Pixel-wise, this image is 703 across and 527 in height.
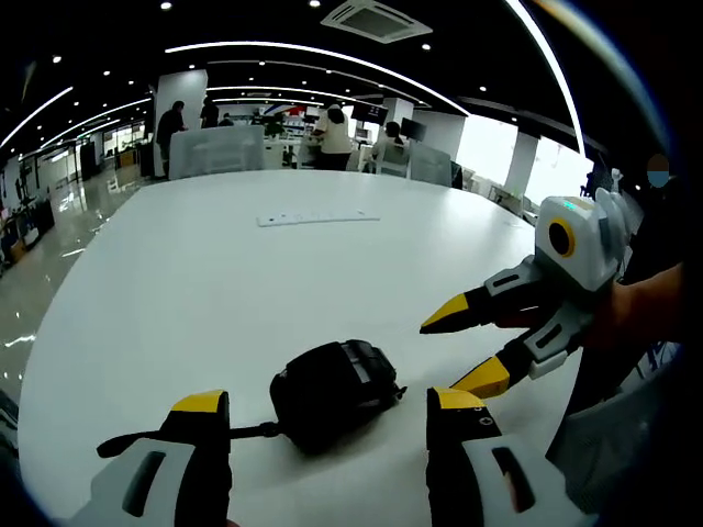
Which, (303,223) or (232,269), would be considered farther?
(303,223)

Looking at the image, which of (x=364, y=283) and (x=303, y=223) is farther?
(x=303, y=223)

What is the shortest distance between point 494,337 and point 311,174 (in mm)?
875

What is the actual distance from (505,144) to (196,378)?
6.268m

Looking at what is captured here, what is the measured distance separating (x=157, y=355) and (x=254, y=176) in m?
0.758

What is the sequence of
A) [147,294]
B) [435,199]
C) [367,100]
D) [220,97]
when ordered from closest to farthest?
[147,294]
[435,199]
[220,97]
[367,100]

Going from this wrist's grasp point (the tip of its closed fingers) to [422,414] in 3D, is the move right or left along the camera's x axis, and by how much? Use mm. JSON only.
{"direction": "right", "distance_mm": 74}

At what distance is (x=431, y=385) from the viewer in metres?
0.213

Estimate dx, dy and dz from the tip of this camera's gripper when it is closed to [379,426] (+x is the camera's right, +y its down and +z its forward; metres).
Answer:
(0.030, 0.072, 0.057)

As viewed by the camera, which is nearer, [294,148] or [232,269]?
[232,269]

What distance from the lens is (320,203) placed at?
59.0cm

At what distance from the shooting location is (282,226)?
0.448 m

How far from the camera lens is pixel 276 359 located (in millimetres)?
215

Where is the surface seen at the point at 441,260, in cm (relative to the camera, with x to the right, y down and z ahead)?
(20.2, -3.4, 44.0)

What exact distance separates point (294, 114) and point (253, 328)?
667.0cm

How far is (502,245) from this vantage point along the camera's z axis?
0.627 m

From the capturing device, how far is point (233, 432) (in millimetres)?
145

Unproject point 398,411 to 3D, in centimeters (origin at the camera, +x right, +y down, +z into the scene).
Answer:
(5.3, 12.4, 18.7)

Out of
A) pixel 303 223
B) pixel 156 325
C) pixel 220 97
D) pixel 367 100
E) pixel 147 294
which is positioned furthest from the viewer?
pixel 367 100

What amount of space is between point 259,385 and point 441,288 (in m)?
0.306

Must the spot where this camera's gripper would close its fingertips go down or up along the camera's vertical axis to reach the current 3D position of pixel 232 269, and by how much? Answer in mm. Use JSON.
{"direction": "up", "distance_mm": 70}

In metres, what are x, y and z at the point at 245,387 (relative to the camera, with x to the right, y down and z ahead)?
(-0.086, 0.099, 0.184)

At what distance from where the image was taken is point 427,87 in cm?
380.7

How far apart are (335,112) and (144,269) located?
3145 millimetres

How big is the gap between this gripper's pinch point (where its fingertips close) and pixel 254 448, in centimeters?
10.8

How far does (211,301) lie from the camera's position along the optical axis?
0.851 ft

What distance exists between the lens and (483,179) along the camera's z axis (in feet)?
13.923
